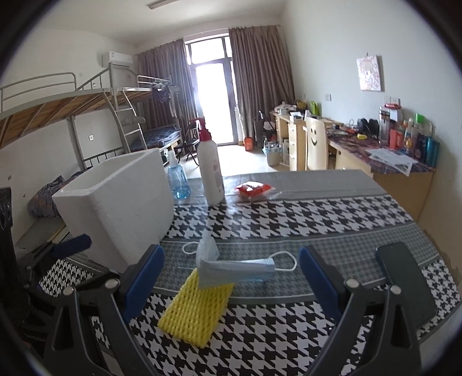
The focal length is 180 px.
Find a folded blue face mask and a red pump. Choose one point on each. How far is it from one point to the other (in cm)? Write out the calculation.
Folded blue face mask: pixel (235, 270), depth ~ 18.4 cm
Red pump: pixel (211, 171), depth ~ 36.4 cm
Difference across the image ~ 14.3 cm
Depth difference = 36.4 - 18.4 = 18.0 cm
Total distance = sqrt(difference across the image**2 + depth difference**2) = sqrt(14.3**2 + 18.0**2) = 23.0 cm
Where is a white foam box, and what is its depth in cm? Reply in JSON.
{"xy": [121, 200], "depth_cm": 21.0}
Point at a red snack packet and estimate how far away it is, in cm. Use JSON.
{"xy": [254, 189], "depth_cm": 39.2}
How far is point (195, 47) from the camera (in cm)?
278.1
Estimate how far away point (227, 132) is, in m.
3.729
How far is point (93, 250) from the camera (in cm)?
22.9
